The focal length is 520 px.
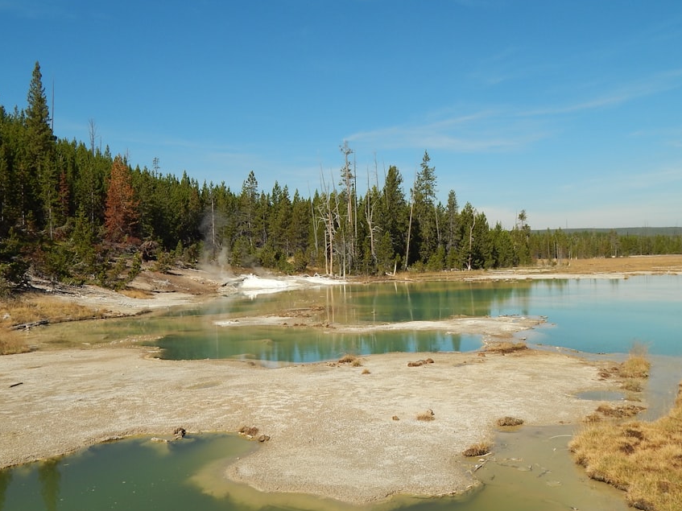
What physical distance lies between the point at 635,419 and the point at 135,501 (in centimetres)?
1151

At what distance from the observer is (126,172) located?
256ft

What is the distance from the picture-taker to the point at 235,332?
1214 inches

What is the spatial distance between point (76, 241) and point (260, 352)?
3989 centimetres

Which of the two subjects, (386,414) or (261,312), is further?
(261,312)

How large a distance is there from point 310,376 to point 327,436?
654cm

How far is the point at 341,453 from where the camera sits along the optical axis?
1105 centimetres

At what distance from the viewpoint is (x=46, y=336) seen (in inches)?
1136

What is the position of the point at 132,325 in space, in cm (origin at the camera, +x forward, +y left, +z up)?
(3448, 1382, -466)

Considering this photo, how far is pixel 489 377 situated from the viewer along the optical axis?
1752 centimetres

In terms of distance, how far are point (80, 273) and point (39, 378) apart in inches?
1303

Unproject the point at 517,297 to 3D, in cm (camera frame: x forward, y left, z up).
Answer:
(4980, -1709, -407)

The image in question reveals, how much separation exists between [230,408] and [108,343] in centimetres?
1553

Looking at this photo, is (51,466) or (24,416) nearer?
(51,466)

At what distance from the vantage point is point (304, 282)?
7201 centimetres

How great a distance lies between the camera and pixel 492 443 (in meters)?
11.6

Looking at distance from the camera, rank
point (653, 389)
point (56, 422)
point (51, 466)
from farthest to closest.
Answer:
point (653, 389) > point (56, 422) > point (51, 466)

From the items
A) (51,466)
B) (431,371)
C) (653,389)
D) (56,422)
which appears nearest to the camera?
(51,466)

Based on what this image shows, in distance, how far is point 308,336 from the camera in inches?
1152

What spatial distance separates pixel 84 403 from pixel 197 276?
55.2 m

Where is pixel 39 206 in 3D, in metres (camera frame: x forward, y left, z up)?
(64.65, 37.30, 6.06)

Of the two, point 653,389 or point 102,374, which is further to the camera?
point 102,374

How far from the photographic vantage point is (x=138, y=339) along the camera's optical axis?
2827 cm
